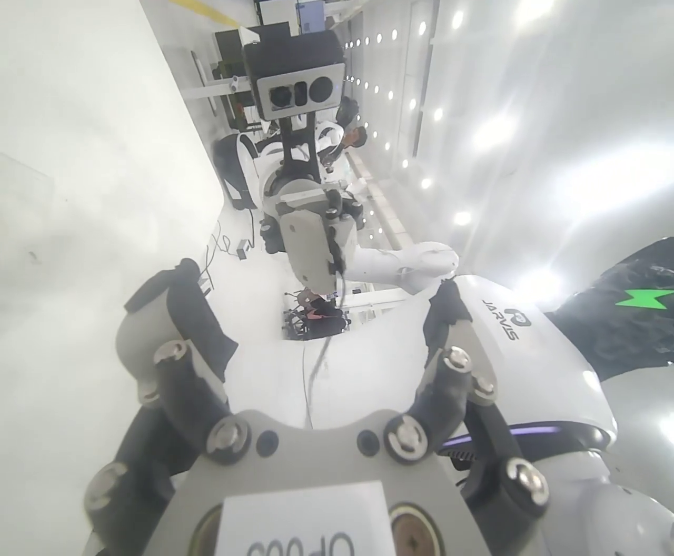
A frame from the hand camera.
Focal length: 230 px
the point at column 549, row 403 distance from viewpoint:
11.5in
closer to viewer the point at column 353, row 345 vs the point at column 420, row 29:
the point at column 353, row 345
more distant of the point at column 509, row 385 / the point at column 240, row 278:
the point at column 240, row 278
